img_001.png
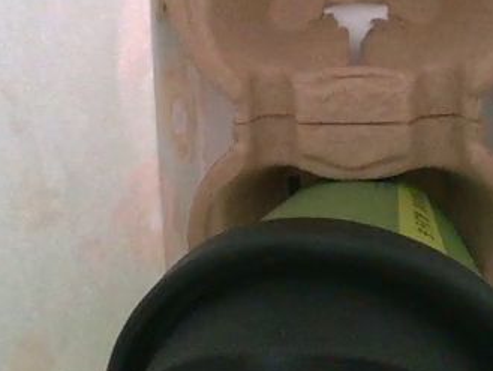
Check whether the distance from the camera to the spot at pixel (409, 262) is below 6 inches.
yes

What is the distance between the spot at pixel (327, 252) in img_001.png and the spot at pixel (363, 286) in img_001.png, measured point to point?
0.3 inches

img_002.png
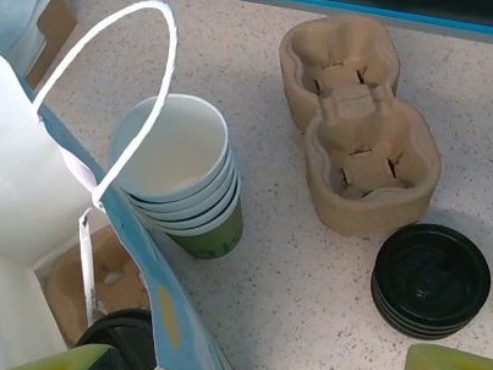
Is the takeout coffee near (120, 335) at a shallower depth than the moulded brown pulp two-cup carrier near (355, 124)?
yes

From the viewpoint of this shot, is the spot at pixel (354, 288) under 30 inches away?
yes

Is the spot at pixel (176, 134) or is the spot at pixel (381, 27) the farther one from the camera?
the spot at pixel (381, 27)

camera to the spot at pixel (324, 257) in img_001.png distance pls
3.6 inches

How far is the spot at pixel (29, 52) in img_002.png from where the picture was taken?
23.8 inches

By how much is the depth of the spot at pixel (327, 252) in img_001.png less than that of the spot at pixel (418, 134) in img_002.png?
12.3 inches

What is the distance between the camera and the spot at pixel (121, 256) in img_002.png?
18.8 inches

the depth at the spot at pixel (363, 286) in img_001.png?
3.6 inches

